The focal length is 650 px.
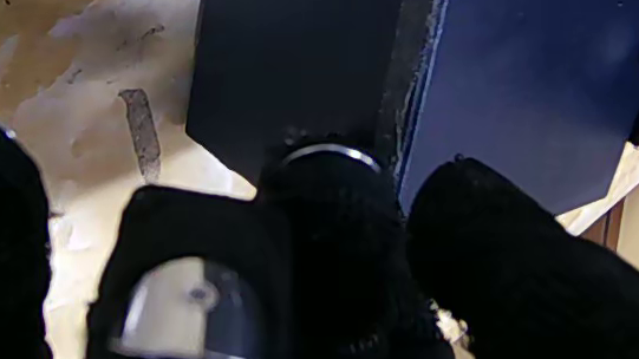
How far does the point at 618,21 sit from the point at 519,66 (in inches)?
2.05

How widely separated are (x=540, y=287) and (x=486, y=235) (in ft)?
0.04

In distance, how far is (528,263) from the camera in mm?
87

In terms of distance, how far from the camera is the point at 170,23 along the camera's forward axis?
7.99 inches

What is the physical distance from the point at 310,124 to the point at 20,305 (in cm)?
9.8

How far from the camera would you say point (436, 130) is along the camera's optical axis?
0.503 feet

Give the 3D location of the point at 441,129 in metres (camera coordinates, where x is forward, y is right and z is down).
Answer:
(0.155, 0.029, -0.012)

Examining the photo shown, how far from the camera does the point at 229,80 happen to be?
0.20 metres

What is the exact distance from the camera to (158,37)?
20.3 cm

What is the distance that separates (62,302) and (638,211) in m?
0.51

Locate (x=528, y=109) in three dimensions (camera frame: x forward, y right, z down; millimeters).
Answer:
(180, 58, -20)

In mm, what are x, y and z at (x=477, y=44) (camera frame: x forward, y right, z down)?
(151, 38, -32)

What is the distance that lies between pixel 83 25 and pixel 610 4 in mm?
156

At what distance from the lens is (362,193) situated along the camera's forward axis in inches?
3.96

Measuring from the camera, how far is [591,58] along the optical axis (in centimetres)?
19.4

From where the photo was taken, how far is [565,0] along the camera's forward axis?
0.17 metres

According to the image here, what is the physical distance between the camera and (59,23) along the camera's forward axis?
180 mm
